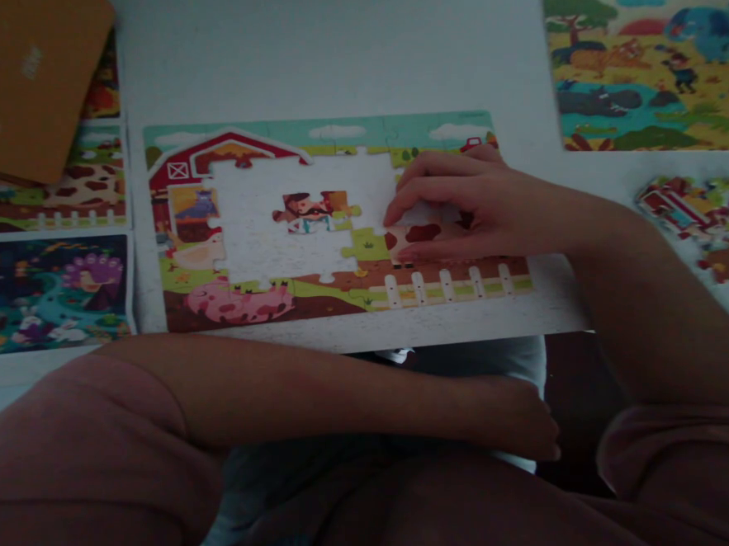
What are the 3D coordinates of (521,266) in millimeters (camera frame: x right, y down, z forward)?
(140, -8, 242)

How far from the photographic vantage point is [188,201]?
0.643ft

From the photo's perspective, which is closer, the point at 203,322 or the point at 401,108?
the point at 203,322

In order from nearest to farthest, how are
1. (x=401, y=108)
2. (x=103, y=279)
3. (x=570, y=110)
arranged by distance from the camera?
(x=103, y=279), (x=401, y=108), (x=570, y=110)

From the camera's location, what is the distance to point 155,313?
0.190 meters

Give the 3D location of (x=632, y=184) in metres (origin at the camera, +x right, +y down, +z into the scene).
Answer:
(0.253, -0.111, 0.262)

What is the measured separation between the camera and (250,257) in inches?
8.10

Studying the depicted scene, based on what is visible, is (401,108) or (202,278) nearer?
(202,278)

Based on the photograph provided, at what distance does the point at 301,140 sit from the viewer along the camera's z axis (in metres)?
0.215

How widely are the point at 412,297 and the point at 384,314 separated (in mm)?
31

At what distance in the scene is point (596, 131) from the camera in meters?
0.259

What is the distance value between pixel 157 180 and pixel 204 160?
0.044 meters

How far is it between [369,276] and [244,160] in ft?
0.555

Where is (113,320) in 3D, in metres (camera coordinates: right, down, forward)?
(-0.194, 0.049, 0.181)

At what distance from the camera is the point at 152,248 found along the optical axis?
192mm

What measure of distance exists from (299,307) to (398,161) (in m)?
0.191

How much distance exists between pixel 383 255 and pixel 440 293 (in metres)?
0.066

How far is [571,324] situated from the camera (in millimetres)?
250

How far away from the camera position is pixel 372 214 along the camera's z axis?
0.732 feet

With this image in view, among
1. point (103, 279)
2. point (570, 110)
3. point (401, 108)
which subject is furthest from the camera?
point (570, 110)

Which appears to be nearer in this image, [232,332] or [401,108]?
[232,332]

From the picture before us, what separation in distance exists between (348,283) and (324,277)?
0.021 meters

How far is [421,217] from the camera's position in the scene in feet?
0.756
